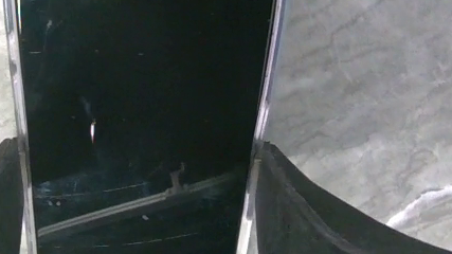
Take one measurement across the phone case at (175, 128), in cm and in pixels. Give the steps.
Physical size ≈ 7.8 cm
Opposite edges: (16, 116), (263, 136)
Size in pixels = √((263 − 16)² + (136 − 116)²) = 248 px
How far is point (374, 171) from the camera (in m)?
0.154
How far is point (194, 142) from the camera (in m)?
0.145
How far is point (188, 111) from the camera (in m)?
0.141
